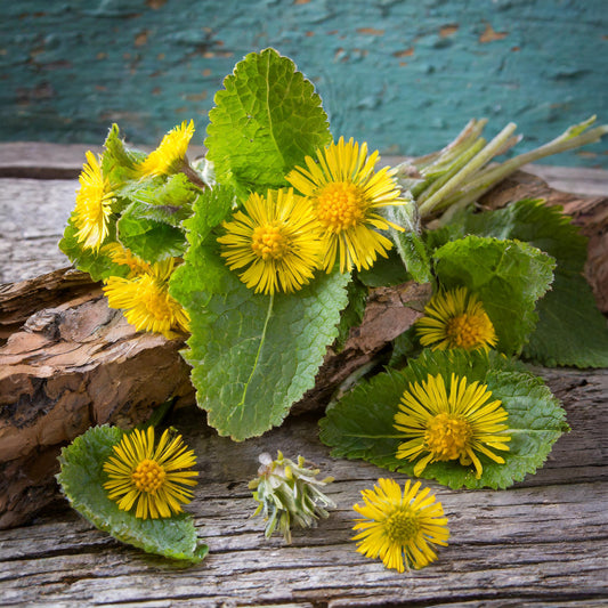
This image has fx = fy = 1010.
- the yellow flower head at x=348, y=202 to the fuzzy stem at x=468, y=170 dist (inches): 3
- range the wilted flower head at x=289, y=494 to the flower center at x=340, y=205 (inches): 3
- estimated depth of the yellow flower head at x=348, y=202 (inches): 10
- nearer to lens (the flower center at x=340, y=205 / the fuzzy stem at x=468, y=170): flower center
- range to the wilted flower head at x=289, y=494 (inches): 9
- estimated depth of point x=116, y=154 (inches): 10
- distance from camera to point x=289, y=74 (inches): 9
